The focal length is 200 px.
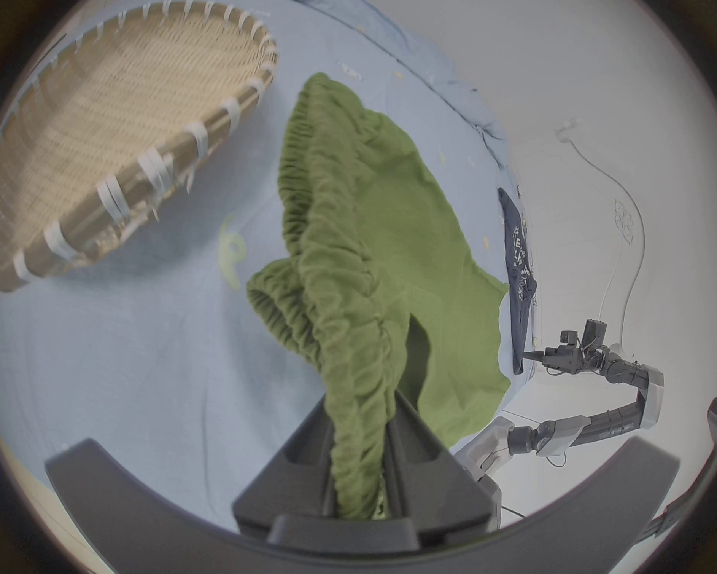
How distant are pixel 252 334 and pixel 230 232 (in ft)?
0.265

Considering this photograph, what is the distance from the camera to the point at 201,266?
119 mm

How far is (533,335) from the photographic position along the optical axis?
724mm

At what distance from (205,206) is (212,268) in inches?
1.95

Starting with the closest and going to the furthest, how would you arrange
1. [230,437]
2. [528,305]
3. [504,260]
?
[230,437] → [504,260] → [528,305]

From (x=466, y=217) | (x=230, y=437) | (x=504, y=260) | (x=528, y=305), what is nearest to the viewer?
(x=230, y=437)

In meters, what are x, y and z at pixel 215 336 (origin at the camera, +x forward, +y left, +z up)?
(0.122, 0.104, -0.036)

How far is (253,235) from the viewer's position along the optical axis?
0.142m

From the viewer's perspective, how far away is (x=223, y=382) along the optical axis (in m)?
0.121

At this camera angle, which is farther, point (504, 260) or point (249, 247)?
point (504, 260)

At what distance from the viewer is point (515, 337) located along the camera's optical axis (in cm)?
49.3

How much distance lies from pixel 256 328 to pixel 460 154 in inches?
22.88

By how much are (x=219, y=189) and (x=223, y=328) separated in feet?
0.357

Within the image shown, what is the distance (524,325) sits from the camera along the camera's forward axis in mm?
583

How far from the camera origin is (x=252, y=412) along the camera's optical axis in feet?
0.424

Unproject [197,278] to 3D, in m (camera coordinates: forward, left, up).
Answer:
(0.117, 0.116, 0.006)

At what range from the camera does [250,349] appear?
13.5 cm

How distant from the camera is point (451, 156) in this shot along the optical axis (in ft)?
1.233

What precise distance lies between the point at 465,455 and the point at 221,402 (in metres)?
0.488

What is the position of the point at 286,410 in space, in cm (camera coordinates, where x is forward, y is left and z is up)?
(14.5, 6.1, -10.5)

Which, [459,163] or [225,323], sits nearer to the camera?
[225,323]

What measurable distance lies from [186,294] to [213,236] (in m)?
0.047
